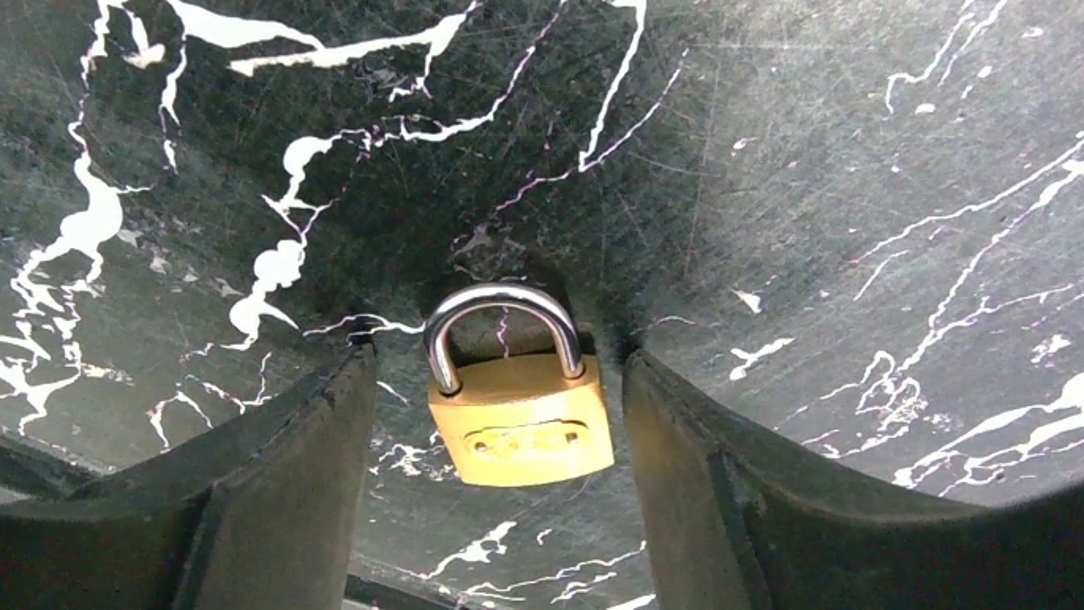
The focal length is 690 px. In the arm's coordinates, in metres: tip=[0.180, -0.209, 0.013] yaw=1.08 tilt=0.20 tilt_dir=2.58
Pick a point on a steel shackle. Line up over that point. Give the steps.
Steel shackle: pixel (496, 293)
Going straight down, the gripper lands at: (495, 364)
Gap right in the picture ≈ 0.001 m
Gap up in the picture ≈ 0.021 m
Picture right, in the arm's axes = (cos(yaw), sin(yaw)) = (cos(1.08), sin(1.08)) = (0.471, 0.882)
Picture up, in the arm's axes = (-sin(yaw), cos(yaw)) = (-0.882, 0.471)
Move = gap right · picture right + gap up · picture up = 0.001 · (0.471, 0.882) + 0.021 · (-0.882, 0.471) = (-0.018, 0.011) m
Target = tip + move = (0.180, -0.209) + (-0.018, 0.011) = (0.162, -0.198) m
Distance to move = √((-0.018)² + 0.011²) = 0.021 m
Lined up to begin with (within 0.02 m)? 0.021 ≥ 0.02, so no
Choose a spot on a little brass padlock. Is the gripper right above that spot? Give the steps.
Little brass padlock: pixel (515, 406)
Going straight down, the gripper lands at: (495, 364)
Gap right in the picture ≈ 0.005 m
Gap up in the picture ≈ -0.002 m
Picture right, in the arm's axes = (cos(yaw), sin(yaw)) = (cos(1.08), sin(1.08)) = (0.471, 0.882)
Picture up, in the arm's axes = (-sin(yaw), cos(yaw)) = (-0.882, 0.471)
Move = gap right · picture right + gap up · picture up = 0.005 · (0.471, 0.882) + (-0.002) · (-0.882, 0.471) = (0.004, 0.003) m
Target = tip + move = (0.180, -0.209) + (0.004, 0.003) = (0.184, -0.206) m
Distance to move = √(0.004² + 0.003²) = 0.005 m
Lined up (within 0.02 m)? 0.005 < 0.02, so yes
